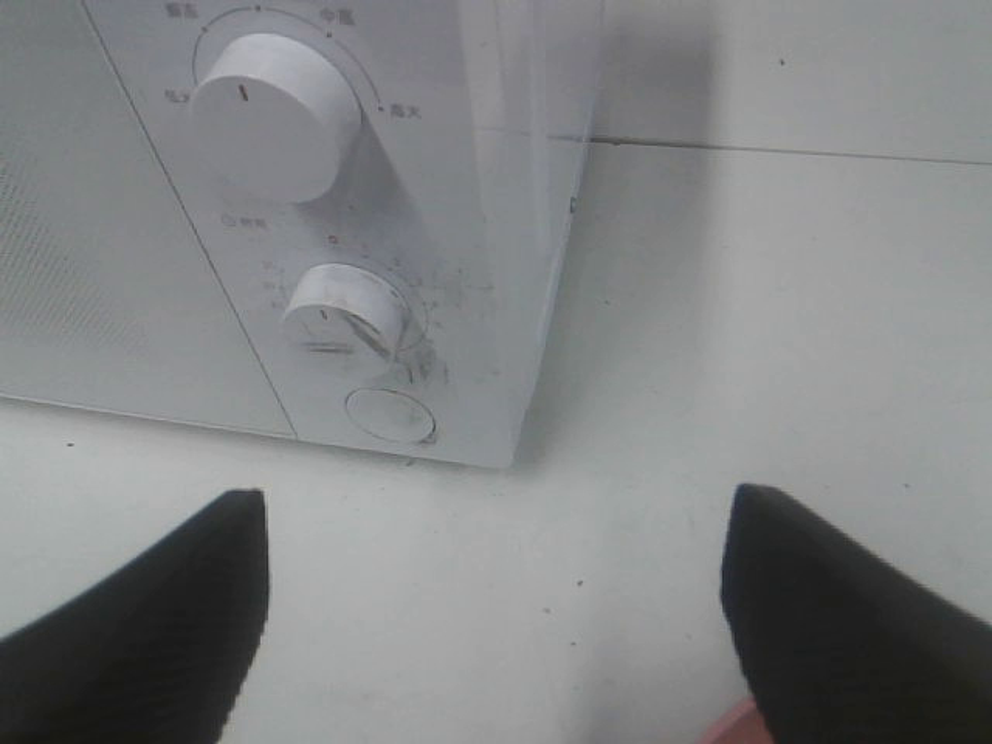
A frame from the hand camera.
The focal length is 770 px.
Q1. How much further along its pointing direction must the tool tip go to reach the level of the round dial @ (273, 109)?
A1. about 8.2cm

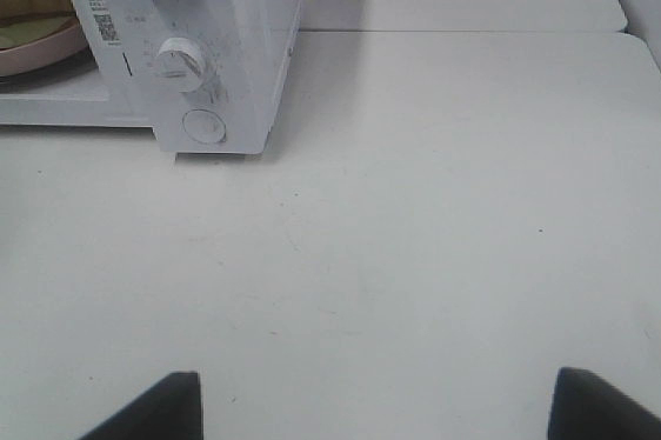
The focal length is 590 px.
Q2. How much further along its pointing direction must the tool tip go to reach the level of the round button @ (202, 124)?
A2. about 40.9cm

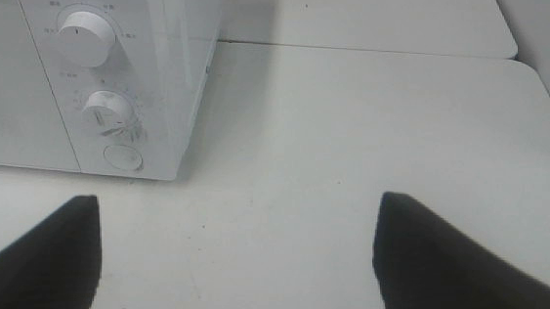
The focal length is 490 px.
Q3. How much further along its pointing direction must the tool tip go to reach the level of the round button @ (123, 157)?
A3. about 29.5cm

